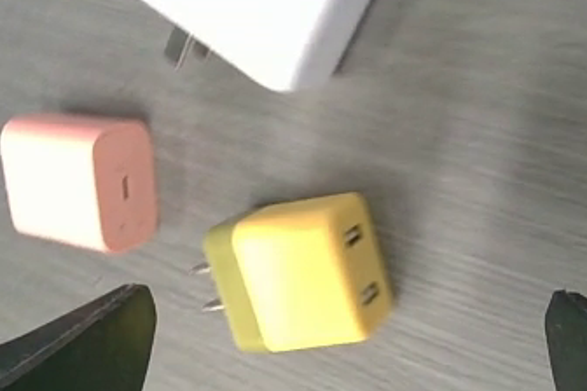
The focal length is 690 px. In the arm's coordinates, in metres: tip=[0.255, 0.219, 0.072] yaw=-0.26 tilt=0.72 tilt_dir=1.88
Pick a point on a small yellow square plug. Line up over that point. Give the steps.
Small yellow square plug: at (301, 273)
Where the gripper would land: (433, 237)
Gap right in the picture ≈ -0.028 m
Gap up in the picture ≈ -0.007 m
Picture right, in the arm's axes = (cos(yaw), sin(yaw)) = (cos(-0.26), sin(-0.26)) = (0.966, -0.257)
Picture up, in the arm's axes = (-sin(yaw), cos(yaw)) = (0.257, 0.966)
Move = gap right × picture right + gap up × picture up = -0.028 × (0.966, -0.257) + (-0.007) × (0.257, 0.966) = (-0.029, 0.000) m
Goal = tip + move = (0.255, 0.219) + (-0.029, 0.000) = (0.226, 0.219) m
Distance to move = √((-0.029)² + 0.000²) = 0.029 m
Lined up to begin with (within 0.02 m)? 0.029 ≥ 0.02, so no
